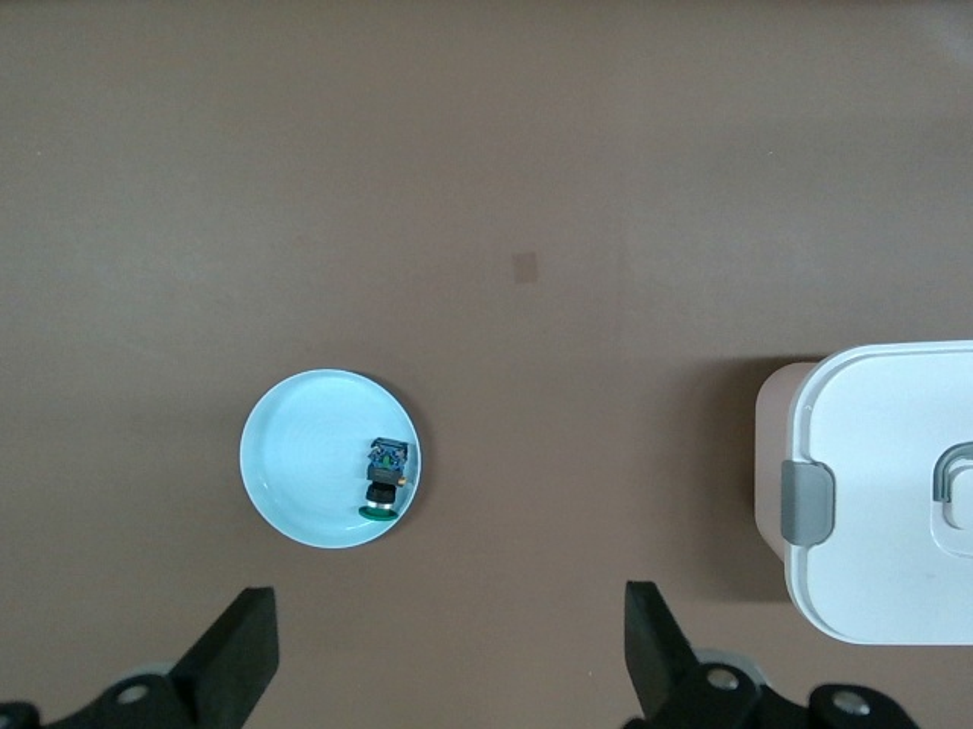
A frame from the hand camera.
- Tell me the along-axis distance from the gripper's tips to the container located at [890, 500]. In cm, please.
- I'd say 27.9 cm.
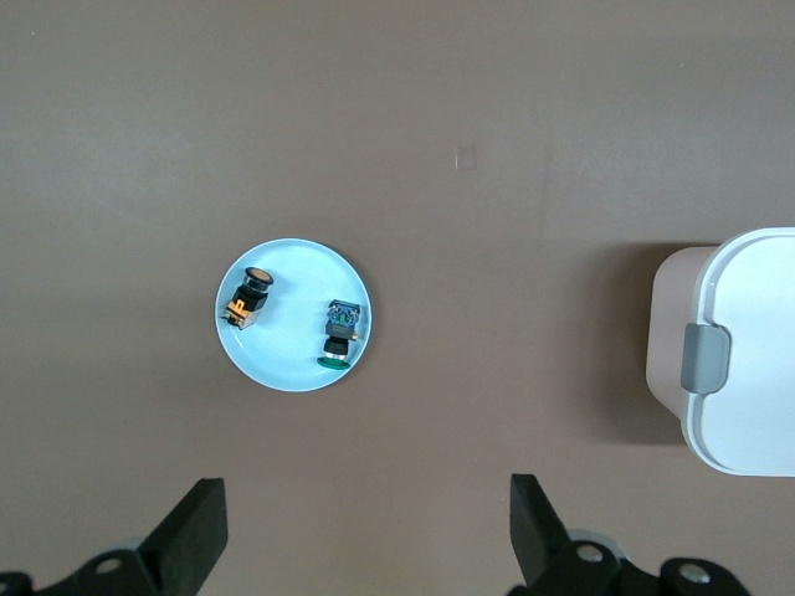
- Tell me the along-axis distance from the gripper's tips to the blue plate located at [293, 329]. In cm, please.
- I'd say 42.6 cm.
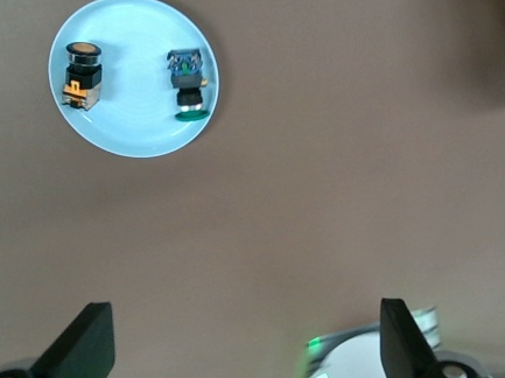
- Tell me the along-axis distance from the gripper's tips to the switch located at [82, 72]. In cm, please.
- I'd say 32.2 cm.
